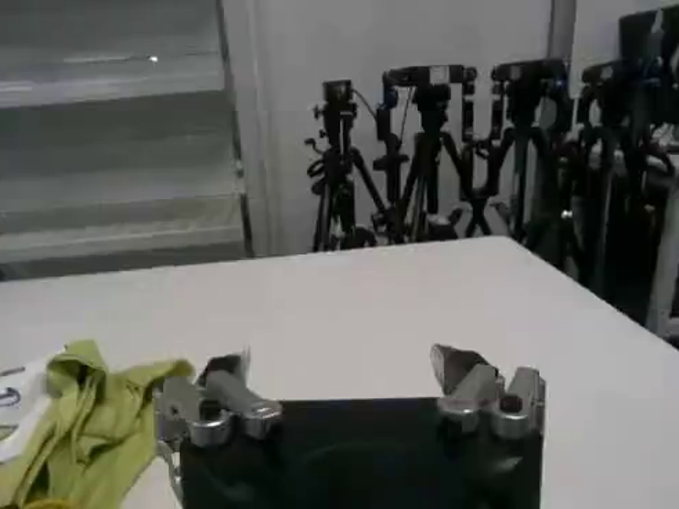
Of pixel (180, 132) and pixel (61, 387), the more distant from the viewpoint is pixel (180, 132).
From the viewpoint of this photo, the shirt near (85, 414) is 13.6 in away.
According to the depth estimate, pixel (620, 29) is 64.4 in from the camera.
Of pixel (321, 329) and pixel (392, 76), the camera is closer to pixel (321, 329).
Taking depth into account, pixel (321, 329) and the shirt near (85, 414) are 9.4 in apart.
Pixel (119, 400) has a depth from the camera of 14.7 in.
